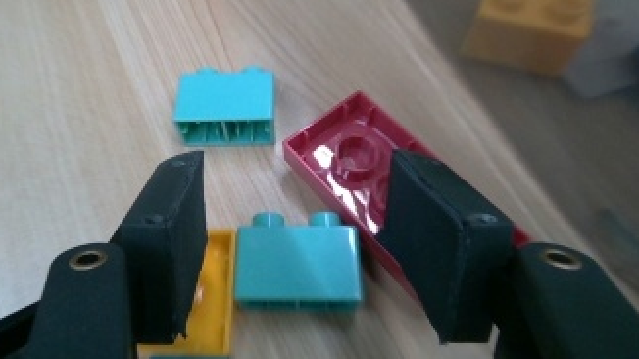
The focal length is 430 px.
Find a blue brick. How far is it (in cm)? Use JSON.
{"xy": [224, 116], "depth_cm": 13.2}
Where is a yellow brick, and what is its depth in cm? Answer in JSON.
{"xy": [536, 14], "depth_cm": 13.3}
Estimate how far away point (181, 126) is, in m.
0.138
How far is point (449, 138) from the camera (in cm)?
13.9
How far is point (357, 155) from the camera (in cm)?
12.8
